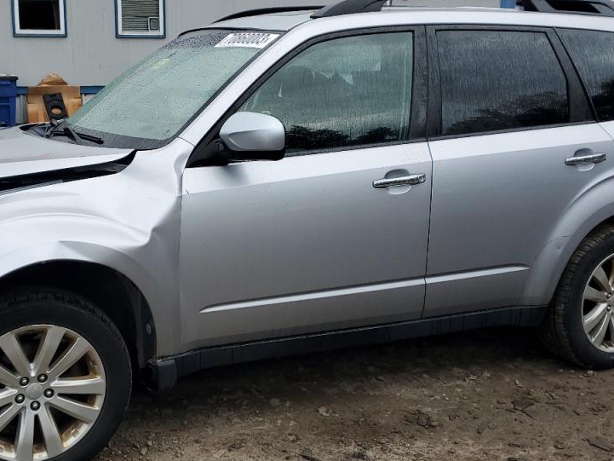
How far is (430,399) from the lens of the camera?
4400mm

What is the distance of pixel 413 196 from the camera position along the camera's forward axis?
4008 millimetres

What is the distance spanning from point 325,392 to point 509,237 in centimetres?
117

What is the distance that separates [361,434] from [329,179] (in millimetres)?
1142

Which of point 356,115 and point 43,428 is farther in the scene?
point 356,115

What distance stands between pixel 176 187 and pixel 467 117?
1543mm

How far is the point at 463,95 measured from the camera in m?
4.28

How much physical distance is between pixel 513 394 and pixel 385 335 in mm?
797

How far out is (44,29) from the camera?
16053 mm

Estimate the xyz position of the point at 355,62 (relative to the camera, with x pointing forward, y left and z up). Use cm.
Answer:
(405, -22, 77)

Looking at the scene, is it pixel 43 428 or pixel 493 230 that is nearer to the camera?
pixel 43 428

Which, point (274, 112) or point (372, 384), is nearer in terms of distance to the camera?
point (274, 112)

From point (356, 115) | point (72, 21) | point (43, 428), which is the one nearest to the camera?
point (43, 428)

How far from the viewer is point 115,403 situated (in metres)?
3.43

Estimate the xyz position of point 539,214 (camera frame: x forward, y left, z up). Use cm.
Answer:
(437, -111, 8)

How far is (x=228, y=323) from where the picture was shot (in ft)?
12.1

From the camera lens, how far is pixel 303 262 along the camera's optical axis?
3.79 metres

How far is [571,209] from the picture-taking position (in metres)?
4.46

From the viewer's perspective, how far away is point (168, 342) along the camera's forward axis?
3577mm

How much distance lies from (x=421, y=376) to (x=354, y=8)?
1919 millimetres

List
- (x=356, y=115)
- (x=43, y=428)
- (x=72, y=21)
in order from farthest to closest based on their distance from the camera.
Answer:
1. (x=72, y=21)
2. (x=356, y=115)
3. (x=43, y=428)

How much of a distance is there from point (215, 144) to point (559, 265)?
192 centimetres

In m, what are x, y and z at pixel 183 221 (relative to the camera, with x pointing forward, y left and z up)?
(3.49, 0.50, 0.03)
